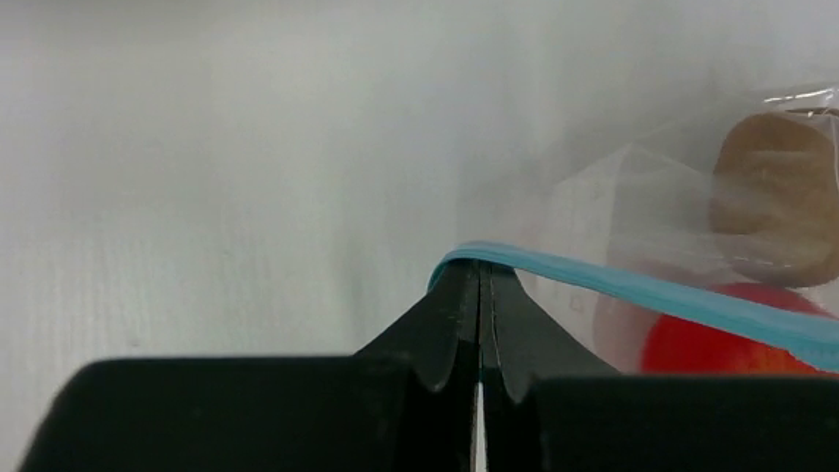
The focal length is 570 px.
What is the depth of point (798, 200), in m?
0.251
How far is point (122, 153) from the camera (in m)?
0.226
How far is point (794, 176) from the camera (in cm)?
25.2
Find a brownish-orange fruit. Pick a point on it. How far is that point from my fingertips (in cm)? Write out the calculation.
Where the fingertips would meet: at (479, 261), depth ≈ 14.9 cm
Brownish-orange fruit: at (795, 207), depth ≈ 25.1 cm
Forward = object depth - fingertip depth = 25.1 - 14.9 = 10.2 cm
Right of the fingertips ≈ 14.1 cm
Down from the fingertips ≈ -1.0 cm
Total distance = √(forward² + right² + down²) = √(10.2² + 14.1² + (-1.0)²) = 17.4 cm
